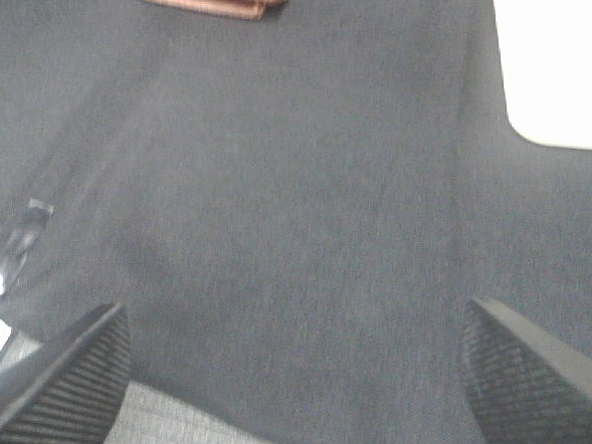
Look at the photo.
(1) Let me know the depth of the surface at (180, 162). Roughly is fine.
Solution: I'd say 44 centimetres.
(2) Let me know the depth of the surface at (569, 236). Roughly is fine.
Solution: I'd say 40 centimetres.
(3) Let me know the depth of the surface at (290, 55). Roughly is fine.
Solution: I'd say 51 centimetres.
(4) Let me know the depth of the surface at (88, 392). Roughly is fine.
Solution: I'd say 10 centimetres.
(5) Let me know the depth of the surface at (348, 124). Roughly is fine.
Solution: I'd say 46 centimetres.
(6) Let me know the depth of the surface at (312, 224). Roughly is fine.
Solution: I'd say 40 centimetres.
